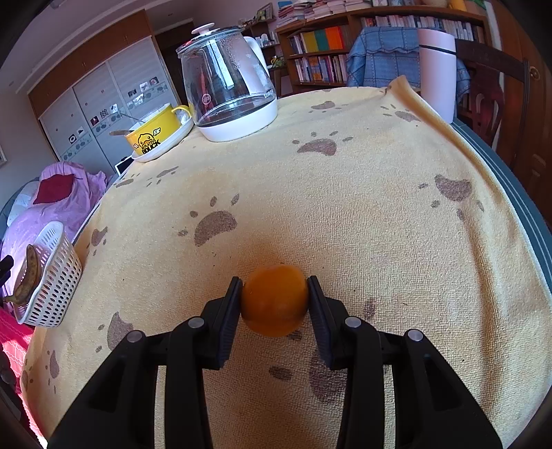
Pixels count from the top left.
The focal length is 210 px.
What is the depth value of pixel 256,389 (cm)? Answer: 9 centimetres
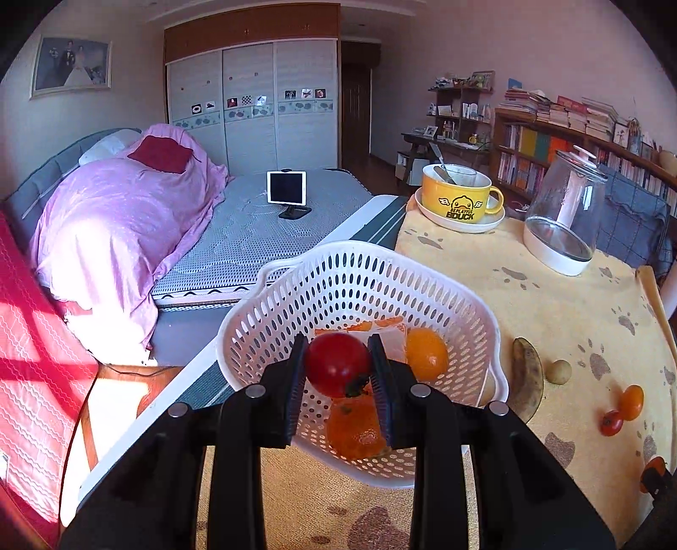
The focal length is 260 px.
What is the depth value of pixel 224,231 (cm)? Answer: 120 centimetres
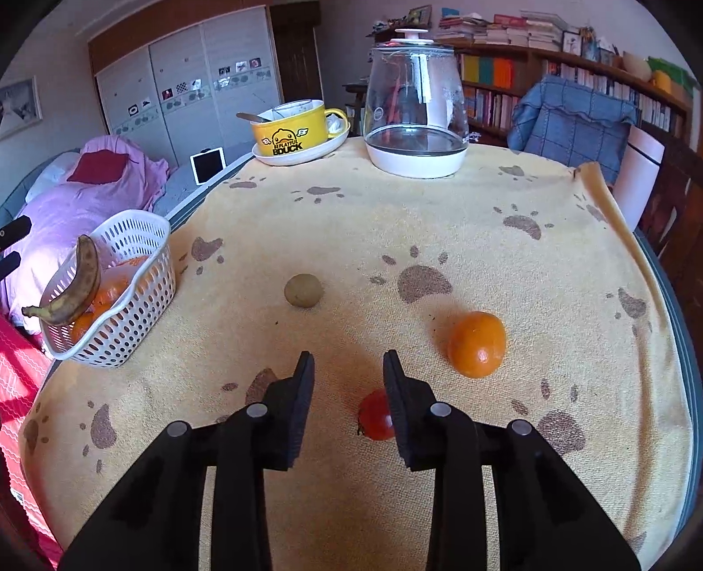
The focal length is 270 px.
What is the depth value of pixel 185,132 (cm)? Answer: 260 centimetres
